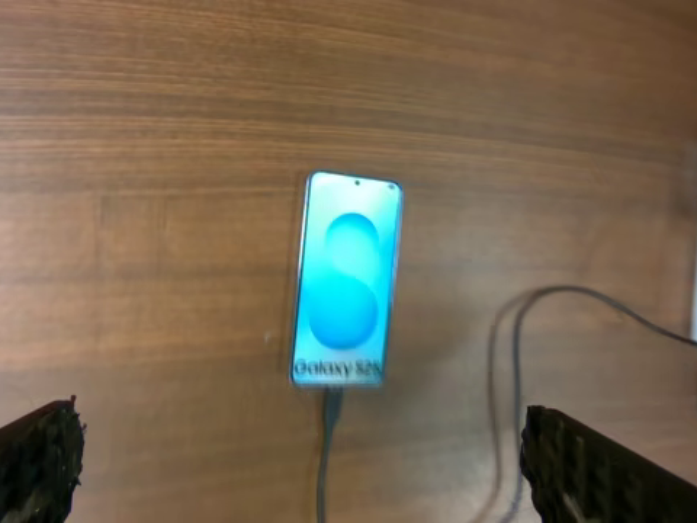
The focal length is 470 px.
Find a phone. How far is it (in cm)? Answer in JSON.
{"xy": [353, 209], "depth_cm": 32.4}
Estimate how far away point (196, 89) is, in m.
0.29
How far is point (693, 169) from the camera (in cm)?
44.1
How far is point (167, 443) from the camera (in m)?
0.30
